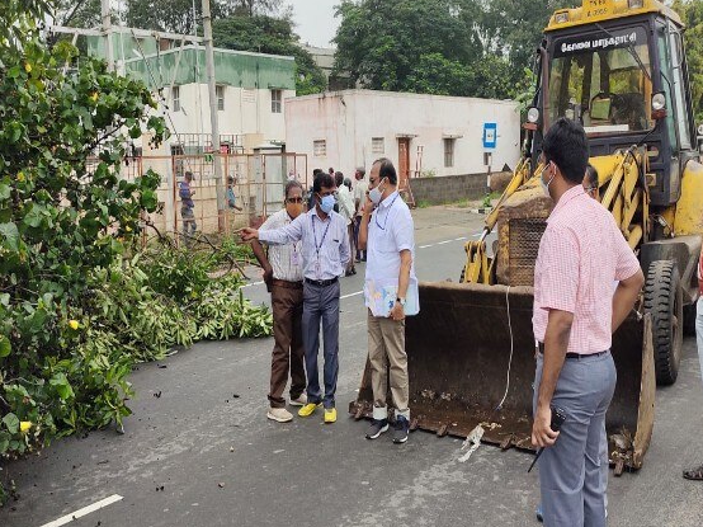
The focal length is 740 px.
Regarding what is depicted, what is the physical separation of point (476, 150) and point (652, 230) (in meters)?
24.8

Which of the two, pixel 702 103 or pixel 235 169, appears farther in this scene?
pixel 702 103

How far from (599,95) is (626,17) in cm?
82

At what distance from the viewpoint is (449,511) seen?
4.54 m

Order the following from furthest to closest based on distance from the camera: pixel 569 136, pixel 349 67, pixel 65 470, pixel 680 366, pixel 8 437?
pixel 349 67 > pixel 680 366 > pixel 65 470 > pixel 8 437 > pixel 569 136

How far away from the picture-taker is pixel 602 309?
3196mm

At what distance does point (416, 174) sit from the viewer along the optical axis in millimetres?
28826

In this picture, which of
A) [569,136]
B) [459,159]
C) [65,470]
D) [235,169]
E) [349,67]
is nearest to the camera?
[569,136]

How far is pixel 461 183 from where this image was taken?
29.0m

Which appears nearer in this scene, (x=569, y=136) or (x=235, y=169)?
(x=569, y=136)

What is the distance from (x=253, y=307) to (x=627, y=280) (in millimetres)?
6676

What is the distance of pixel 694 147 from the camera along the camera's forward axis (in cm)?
884

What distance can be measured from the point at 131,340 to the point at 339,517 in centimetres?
445

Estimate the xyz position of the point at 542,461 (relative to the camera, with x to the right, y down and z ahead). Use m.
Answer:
(0.84, 0.87, 3.27)

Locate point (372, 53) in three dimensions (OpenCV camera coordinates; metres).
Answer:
(1.27, -12.72, 45.22)

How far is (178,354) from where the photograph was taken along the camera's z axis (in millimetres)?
8524

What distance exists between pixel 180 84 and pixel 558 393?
116 ft

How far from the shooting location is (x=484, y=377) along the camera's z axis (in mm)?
5955

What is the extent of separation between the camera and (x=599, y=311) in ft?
10.4

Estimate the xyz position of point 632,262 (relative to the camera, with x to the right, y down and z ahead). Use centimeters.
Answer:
(129, -1, 343)

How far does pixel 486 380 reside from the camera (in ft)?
19.5

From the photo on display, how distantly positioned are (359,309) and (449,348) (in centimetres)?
443

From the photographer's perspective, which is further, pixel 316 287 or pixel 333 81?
pixel 333 81
